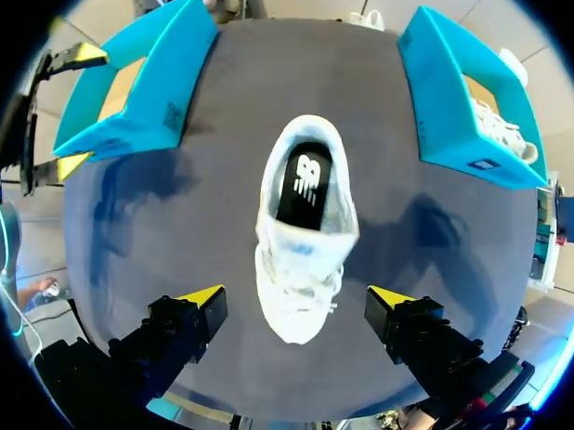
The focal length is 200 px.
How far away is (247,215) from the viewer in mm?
283

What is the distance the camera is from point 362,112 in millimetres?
269

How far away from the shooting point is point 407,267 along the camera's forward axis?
0.270 meters

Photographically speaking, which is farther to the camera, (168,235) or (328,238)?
(168,235)

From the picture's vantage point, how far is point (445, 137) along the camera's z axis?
0.623 feet

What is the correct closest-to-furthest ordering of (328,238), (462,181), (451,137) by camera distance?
(328,238)
(451,137)
(462,181)

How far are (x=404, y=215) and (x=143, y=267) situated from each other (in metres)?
0.479

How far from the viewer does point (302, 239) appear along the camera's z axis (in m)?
0.140

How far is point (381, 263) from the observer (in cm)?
27.3

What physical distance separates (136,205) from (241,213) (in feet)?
0.739

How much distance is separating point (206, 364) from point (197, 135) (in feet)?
1.461

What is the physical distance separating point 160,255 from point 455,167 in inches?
21.83

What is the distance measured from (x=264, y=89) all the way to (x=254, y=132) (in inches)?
3.25

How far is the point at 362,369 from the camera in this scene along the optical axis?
10.93 inches

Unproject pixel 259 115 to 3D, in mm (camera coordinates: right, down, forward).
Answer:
(-44, -156, 278)

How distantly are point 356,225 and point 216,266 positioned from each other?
223mm

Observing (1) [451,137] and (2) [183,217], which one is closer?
(1) [451,137]

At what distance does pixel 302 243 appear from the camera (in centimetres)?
14.3

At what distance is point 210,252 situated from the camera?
288 mm

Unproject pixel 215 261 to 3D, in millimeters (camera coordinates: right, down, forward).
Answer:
(-114, 72, 288)

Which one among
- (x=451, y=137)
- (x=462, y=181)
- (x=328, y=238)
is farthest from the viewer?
(x=462, y=181)

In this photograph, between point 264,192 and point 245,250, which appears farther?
point 245,250

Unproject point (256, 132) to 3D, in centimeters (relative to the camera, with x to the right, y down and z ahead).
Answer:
(-4.7, -12.7, 27.9)
